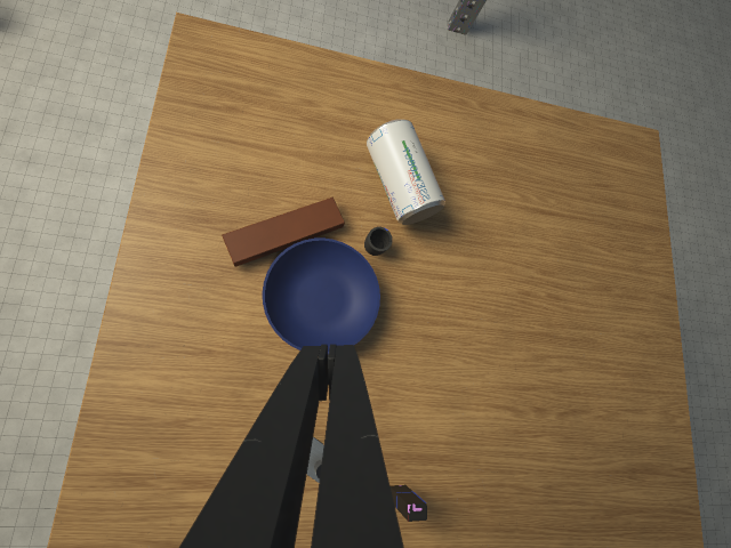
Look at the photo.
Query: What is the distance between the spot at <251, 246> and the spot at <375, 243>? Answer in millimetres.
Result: 156 mm
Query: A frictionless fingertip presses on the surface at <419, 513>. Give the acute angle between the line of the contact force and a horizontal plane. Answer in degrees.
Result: 90 deg
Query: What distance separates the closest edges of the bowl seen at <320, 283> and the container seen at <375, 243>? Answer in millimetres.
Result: 17 mm
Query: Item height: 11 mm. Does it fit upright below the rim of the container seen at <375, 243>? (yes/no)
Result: Yes
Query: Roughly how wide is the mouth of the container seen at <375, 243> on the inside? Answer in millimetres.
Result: 26 mm
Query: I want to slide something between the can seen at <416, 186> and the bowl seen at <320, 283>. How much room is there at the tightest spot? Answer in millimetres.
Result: 69 mm
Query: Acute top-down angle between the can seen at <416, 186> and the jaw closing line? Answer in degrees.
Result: 70 deg
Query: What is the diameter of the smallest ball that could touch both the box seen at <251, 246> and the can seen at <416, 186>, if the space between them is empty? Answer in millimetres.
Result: 65 mm
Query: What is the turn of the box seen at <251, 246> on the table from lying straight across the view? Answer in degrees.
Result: 25 deg
